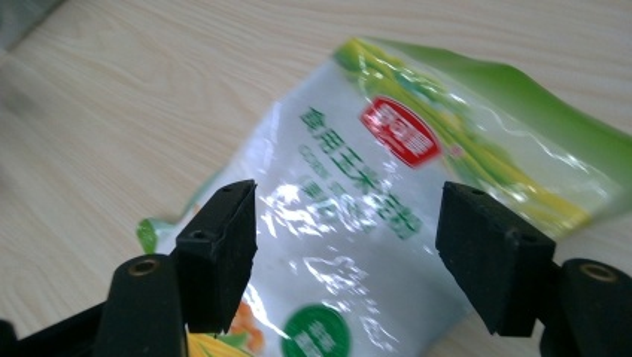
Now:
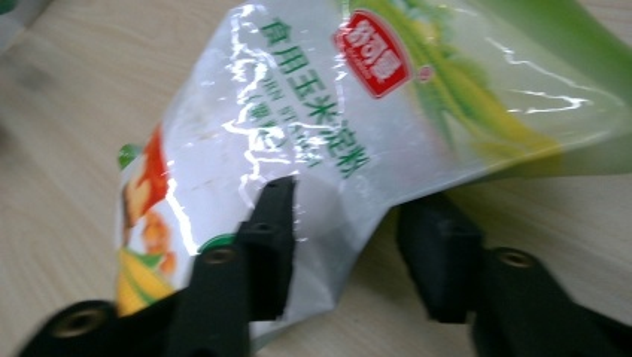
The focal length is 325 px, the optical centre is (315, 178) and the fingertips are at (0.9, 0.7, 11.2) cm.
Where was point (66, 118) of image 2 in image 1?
[52, 150]
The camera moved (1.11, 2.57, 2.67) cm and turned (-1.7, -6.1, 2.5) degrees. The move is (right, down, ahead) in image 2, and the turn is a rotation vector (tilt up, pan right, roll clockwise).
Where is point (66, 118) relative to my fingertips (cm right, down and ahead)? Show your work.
Same point in image 1: (52, 150)
Lens distortion: small
With the camera's turn undone = (52, 150) rotated by (1.7, 6.1, -2.5) degrees = (103, 153)
Disparity in x = 103 - 66 = 37 px
Pixels from centre = 103 - 315 = -212 px
Depth = (focal length * move right - pixels from centre * move ahead) / disparity = (325 * 1.11 - (-212) * 2.67) / 37 = (360.75 - (-566.04)) / 37 = 926.79 / 37 = 25.0 cm
Right of the camera ≈ -19.4 cm
Down from the camera ≈ -4.7 cm
Offset = (right, down, depth) - fingertips = (-19.4, -4.7, 25.0) - (0.9, 0.7, 11.2) = (-20.3, -5.4, 13.8) cm
Is that point where the fingertips would close? no
